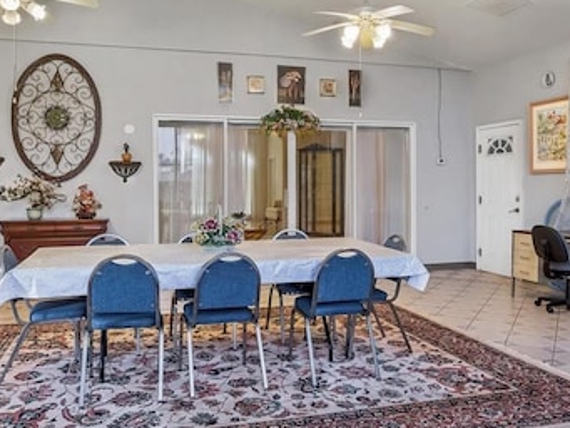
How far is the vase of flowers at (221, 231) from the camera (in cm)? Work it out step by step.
Endpoints: (193, 231), (244, 231)
True size ≈ 36.9 cm
Apparent size = 244 - 193 = 51 px
Focal length ≈ 580 px
Depth = focal length · true size / apparent size = 580 · 36.9 / 51 = 419.6 cm
